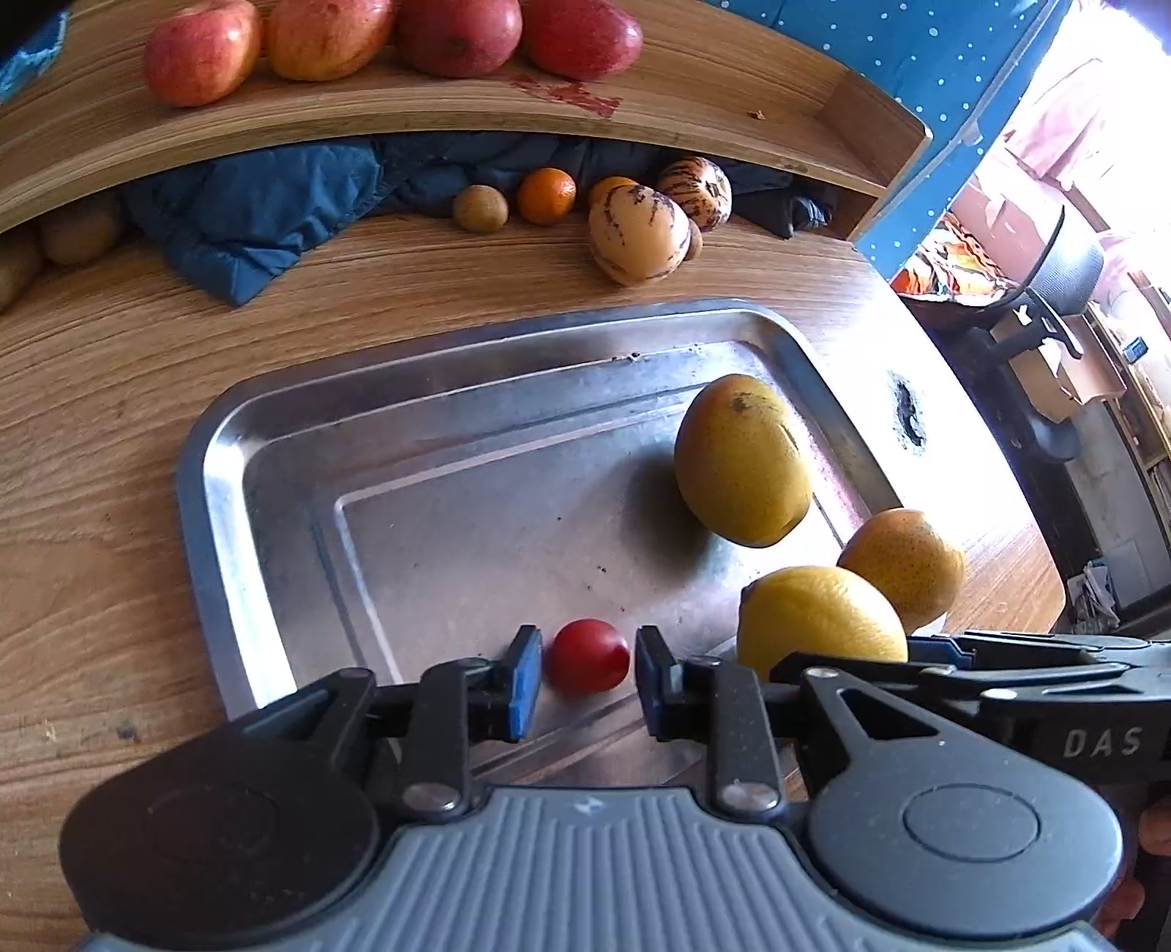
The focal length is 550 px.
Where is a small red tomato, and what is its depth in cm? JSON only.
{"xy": [587, 659], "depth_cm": 16.1}
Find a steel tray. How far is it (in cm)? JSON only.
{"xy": [392, 507], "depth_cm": 18.0}
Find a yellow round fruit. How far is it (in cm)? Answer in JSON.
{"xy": [819, 609], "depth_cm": 15.1}
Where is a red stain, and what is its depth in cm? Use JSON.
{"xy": [571, 94], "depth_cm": 23.6}
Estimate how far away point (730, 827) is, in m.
0.06
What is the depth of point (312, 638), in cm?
15.2
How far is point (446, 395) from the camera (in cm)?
20.4
